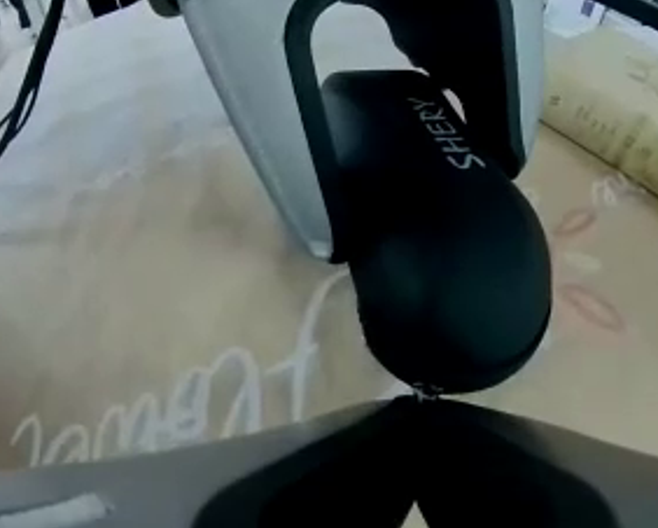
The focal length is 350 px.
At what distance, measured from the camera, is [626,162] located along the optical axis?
15.5cm

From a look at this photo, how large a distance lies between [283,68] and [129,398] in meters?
0.124

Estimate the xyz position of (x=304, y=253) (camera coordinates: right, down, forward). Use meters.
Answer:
(-0.011, -0.005, 0.157)

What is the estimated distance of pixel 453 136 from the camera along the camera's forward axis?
4.89 inches

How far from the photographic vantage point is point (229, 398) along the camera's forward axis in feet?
0.412

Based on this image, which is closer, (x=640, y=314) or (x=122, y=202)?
(x=640, y=314)

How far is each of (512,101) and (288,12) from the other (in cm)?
8.1

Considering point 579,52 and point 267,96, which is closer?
point 267,96

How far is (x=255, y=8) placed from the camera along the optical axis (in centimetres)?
7.4

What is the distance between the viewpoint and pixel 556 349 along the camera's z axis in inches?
4.60

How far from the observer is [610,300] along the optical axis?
0.123 metres

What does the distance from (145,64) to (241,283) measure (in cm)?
27.4

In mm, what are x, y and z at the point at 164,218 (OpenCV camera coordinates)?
(-83, -21, 179)

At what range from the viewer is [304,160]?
96 mm

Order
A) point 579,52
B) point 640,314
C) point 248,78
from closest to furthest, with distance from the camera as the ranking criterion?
point 248,78 < point 640,314 < point 579,52

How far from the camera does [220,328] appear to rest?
142mm

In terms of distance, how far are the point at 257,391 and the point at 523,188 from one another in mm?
159

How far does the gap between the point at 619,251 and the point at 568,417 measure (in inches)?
3.63

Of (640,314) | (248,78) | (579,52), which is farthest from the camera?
(579,52)

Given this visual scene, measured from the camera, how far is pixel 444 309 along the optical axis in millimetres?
104

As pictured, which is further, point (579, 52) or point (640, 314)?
point (579, 52)

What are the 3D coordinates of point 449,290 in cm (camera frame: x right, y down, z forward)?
(3.6, 0.9, 10.4)

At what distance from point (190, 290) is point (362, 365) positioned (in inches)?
3.10
